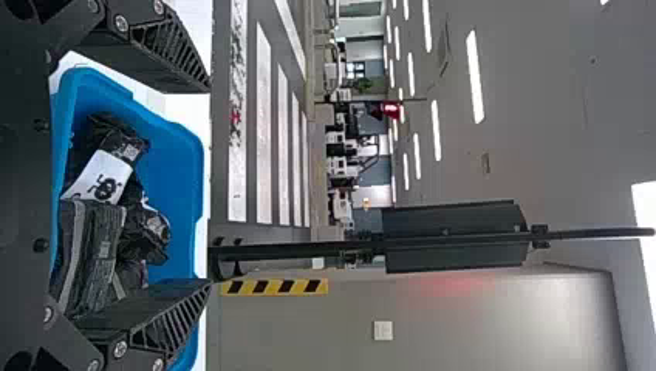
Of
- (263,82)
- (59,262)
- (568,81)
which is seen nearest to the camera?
(59,262)

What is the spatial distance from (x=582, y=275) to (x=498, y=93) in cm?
238.2

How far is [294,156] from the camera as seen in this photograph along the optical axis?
5.38 m

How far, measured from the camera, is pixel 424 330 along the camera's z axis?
228.9 cm

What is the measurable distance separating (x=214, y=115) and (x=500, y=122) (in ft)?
10.42

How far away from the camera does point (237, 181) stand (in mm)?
2914

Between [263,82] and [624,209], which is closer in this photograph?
[624,209]

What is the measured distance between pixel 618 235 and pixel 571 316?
3.070 ft

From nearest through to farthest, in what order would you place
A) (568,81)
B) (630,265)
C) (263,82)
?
(630,265) → (568,81) → (263,82)

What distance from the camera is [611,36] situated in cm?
218.5

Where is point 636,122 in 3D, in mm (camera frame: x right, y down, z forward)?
(1835, -370, 2017)

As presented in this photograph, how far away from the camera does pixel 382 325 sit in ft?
7.61

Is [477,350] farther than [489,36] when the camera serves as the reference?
No

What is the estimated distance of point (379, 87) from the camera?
8164 millimetres

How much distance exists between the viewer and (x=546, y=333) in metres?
2.21

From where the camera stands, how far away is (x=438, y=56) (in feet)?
20.40

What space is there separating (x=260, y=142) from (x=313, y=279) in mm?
1749

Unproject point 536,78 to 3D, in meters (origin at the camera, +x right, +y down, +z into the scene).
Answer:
(1.883, -0.985, 3.095)

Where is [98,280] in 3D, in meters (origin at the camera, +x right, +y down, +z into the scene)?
(-0.216, 0.089, 0.306)

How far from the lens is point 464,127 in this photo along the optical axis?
5139 millimetres

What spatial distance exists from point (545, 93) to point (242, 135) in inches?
107.92

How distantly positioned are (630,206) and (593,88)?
86.9cm

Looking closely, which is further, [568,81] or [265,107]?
[265,107]
